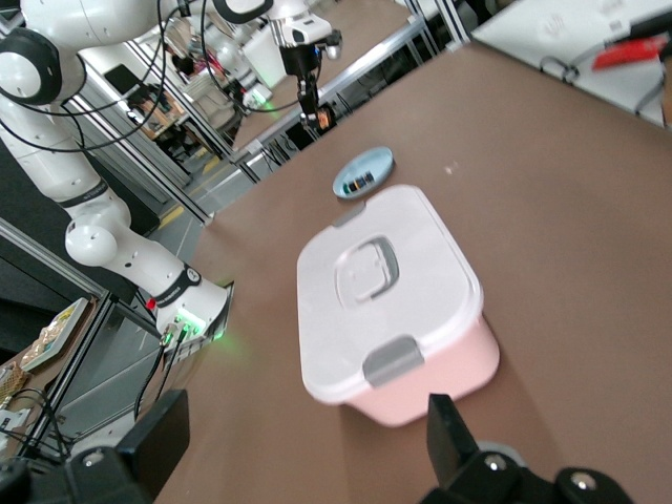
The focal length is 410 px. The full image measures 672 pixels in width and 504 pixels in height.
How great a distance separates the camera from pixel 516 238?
25.41 inches

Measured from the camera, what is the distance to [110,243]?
2.792 ft

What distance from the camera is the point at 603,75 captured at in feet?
2.608

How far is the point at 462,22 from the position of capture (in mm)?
1317

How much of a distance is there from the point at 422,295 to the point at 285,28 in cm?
65.1

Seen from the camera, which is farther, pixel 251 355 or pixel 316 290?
pixel 251 355

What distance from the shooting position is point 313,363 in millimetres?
491

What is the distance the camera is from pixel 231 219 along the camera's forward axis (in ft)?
4.895

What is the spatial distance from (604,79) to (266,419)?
90.1cm

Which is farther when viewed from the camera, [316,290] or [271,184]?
[271,184]

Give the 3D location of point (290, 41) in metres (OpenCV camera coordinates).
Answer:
(-0.098, -0.433, 0.824)

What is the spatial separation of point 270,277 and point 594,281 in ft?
2.347

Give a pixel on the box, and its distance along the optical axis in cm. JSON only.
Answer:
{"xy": [420, 316], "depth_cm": 44.3}

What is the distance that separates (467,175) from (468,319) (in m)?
0.492

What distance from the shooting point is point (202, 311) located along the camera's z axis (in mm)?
1017

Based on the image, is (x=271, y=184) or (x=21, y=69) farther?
(x=271, y=184)

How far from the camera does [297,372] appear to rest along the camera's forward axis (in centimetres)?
73.5

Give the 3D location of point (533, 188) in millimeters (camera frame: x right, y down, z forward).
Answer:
(337, -113, 698)
